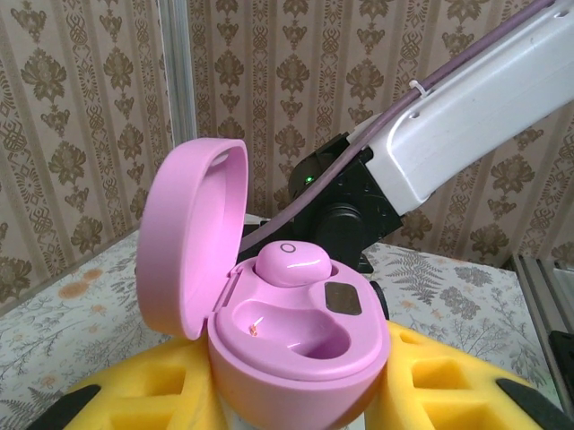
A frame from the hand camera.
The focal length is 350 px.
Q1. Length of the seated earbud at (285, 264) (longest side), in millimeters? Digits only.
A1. 20

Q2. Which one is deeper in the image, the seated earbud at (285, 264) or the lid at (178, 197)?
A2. seated earbud

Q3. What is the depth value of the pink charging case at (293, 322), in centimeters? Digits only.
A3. 8.2

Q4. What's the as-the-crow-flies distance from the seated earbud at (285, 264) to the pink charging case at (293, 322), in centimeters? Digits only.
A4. 1.5

